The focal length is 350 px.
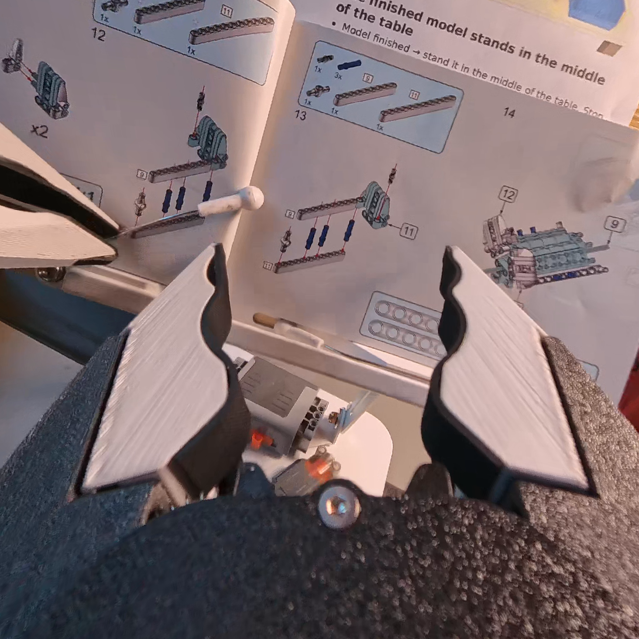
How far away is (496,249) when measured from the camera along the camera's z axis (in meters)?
0.143

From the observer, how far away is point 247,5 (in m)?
0.123

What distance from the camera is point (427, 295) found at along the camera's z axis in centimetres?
15.0

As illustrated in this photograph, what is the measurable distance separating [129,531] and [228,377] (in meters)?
0.030

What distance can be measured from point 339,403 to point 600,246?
0.254 m

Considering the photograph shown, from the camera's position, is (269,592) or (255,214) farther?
(255,214)

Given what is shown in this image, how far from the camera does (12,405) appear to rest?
0.278 m

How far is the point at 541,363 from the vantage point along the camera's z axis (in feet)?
0.263

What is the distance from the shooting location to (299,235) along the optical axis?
0.151 meters

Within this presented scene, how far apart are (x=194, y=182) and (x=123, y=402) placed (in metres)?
0.102

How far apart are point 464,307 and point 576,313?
8.1cm

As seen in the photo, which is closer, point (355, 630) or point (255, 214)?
point (355, 630)

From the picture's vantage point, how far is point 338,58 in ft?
0.442

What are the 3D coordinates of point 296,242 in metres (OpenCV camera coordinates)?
(-0.010, -0.035, 0.152)

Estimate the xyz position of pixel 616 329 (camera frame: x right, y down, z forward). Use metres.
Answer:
(0.123, 0.003, 0.140)

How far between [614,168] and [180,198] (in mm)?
179

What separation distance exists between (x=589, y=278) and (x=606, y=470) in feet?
0.358

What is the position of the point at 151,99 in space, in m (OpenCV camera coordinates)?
(-0.067, -0.088, 0.135)

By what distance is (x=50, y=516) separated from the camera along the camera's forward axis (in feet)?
0.198

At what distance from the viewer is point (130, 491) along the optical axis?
2.48 inches

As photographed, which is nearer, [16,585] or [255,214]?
[16,585]
